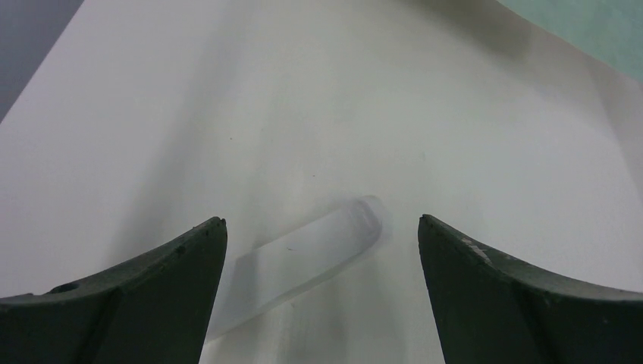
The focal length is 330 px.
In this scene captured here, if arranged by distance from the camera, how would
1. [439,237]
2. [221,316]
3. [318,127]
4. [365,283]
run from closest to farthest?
[439,237] → [221,316] → [365,283] → [318,127]

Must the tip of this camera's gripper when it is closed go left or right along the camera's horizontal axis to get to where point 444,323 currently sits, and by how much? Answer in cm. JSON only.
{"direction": "right", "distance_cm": 4.5}

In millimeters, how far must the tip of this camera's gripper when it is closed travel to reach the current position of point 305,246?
37

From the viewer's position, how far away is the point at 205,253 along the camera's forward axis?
0.400 feet

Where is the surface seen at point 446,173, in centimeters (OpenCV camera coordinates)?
(8.2, -0.7, 22.6)

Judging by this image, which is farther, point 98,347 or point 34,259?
point 34,259

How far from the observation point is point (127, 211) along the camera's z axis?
0.693ft

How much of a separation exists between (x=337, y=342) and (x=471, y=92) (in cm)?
21.0

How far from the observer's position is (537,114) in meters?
0.25

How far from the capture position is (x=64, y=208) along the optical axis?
0.694 ft

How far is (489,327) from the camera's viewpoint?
8.4 centimetres

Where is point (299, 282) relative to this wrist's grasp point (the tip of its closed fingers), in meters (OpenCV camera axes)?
(-0.012, 0.034, 0.024)

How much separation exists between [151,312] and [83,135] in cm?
21.5

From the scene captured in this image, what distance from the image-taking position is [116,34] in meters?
0.29

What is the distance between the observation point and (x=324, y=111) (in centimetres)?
25.1

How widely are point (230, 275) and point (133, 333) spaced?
97mm

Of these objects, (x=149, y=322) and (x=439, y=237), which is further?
(x=439, y=237)

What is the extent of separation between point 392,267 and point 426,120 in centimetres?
11.6

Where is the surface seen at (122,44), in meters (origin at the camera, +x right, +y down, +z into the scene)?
(-0.180, -0.122, 0.286)

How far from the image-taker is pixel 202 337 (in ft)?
0.39

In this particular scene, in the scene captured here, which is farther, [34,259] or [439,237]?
[34,259]

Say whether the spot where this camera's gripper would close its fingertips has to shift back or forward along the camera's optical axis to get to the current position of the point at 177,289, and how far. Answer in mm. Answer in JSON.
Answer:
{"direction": "back", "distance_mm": 50}

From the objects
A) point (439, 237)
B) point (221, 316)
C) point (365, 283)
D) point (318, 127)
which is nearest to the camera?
point (439, 237)

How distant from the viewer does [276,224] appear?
0.21m

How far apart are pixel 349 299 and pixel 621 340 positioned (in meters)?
0.15

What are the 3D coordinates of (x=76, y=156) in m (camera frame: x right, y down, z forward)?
(-0.178, -0.019, 0.231)
